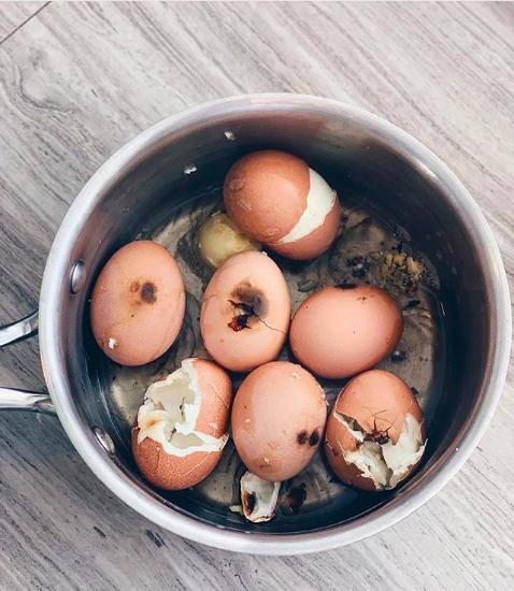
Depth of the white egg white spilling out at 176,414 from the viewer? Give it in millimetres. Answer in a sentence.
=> Seen from the camera, the white egg white spilling out at 176,414 lies at a depth of 499mm.
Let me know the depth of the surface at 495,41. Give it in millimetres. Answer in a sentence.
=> The camera sees the surface at 495,41 at a depth of 563mm.
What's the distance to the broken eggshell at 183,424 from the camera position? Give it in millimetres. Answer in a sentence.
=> The broken eggshell at 183,424 has a depth from the camera of 494mm.
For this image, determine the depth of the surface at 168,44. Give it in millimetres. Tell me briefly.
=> From the lens, the surface at 168,44 is about 562mm away.
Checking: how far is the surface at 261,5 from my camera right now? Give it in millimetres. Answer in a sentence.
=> The z-distance from the camera to the surface at 261,5 is 565mm.
